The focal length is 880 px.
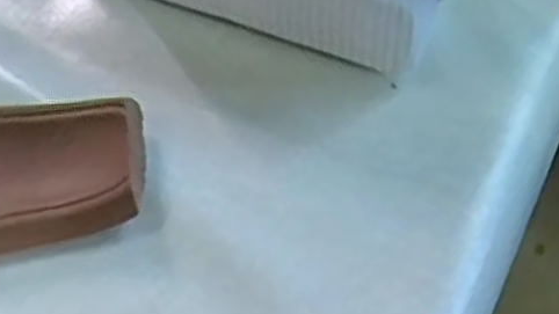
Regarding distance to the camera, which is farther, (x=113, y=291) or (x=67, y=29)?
(x=67, y=29)

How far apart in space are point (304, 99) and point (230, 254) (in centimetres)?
10.9

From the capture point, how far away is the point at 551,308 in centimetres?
132.2

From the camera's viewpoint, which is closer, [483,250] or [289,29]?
[483,250]

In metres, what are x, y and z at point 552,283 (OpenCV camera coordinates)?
(0.420, 0.194, 1.346)

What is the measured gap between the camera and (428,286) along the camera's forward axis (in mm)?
431

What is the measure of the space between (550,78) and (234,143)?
19.4cm

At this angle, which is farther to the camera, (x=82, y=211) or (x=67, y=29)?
(x=67, y=29)

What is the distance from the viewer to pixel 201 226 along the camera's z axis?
456 mm

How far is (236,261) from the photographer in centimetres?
44.7

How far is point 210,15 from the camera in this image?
52.8 cm

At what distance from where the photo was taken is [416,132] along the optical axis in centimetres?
48.1

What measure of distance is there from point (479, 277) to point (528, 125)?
10.4 centimetres

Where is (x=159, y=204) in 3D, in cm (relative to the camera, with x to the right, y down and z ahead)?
(-6.3, 2.5, 46.4)

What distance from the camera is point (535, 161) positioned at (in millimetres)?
498

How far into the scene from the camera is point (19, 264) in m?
0.44

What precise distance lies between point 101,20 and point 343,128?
0.543 feet

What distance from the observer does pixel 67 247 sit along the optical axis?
0.45 meters

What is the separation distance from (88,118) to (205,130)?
6.5 cm

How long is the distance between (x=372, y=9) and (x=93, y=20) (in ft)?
0.59

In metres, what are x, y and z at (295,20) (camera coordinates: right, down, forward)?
(0.009, -0.076, 0.491)
